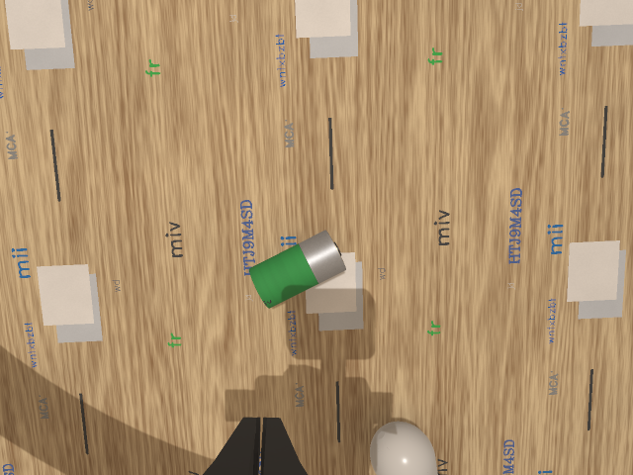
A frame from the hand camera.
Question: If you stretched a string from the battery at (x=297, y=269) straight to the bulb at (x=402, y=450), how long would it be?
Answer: 119 millimeters.

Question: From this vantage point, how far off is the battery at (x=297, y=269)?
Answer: 221 millimeters.

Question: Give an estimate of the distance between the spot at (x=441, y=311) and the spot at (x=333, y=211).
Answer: 92 millimeters.

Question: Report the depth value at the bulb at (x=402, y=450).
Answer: 233 millimeters.

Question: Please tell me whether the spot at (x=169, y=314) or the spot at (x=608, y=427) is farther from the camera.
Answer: The spot at (x=608, y=427).

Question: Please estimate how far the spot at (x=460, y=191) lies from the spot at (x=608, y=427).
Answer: 185 millimeters.

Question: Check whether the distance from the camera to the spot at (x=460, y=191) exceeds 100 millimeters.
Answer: Yes.

